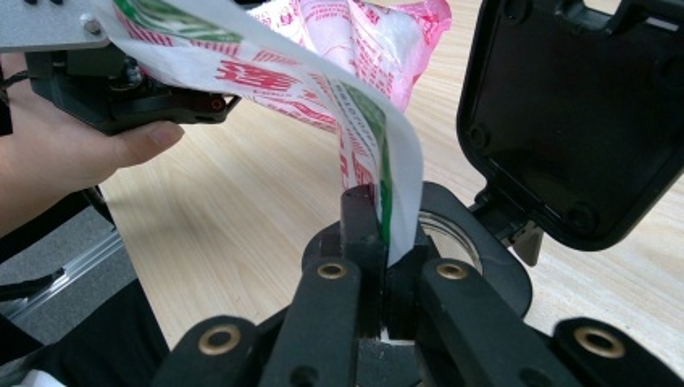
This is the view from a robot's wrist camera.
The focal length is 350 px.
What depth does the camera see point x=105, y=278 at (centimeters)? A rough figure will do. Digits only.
118
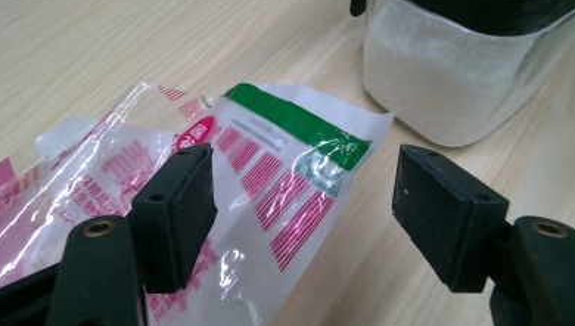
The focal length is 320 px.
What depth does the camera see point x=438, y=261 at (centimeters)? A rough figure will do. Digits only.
8
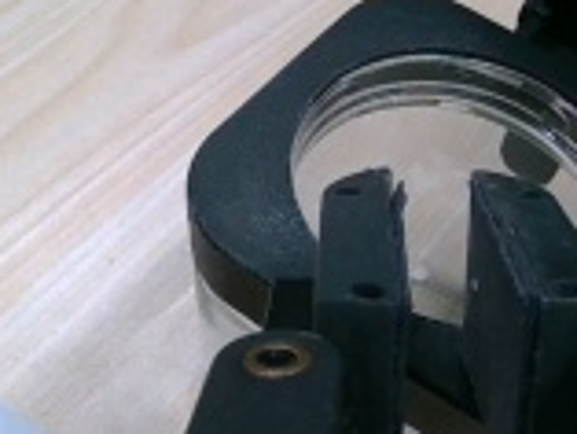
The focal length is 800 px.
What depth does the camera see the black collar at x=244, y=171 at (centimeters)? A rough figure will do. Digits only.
13
